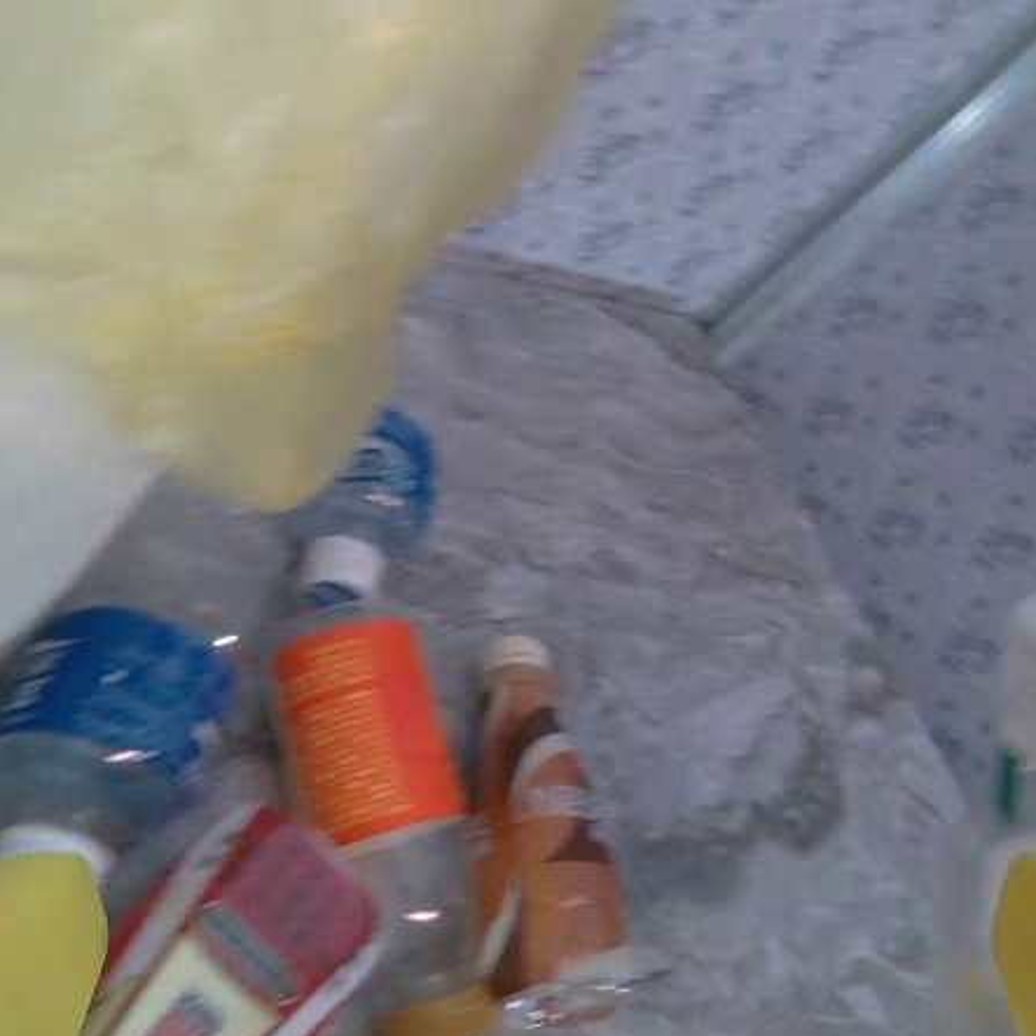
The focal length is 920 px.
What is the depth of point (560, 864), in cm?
34.3
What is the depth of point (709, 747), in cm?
52.4
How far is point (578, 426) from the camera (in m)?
0.608
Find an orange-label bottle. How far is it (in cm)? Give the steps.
Position in the image: (358, 712)
Endpoints: (330, 625), (391, 834)
Size in pixels = sqrt((391 - 330)^2 + (834 - 625)^2) = 218 px
Real size: about 7.6 cm
Depth = focal length * real size / size in pixels = 920 * 7.6 / 218 = 32.1 cm
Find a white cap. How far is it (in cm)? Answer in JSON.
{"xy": [40, 836], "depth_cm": 25.3}
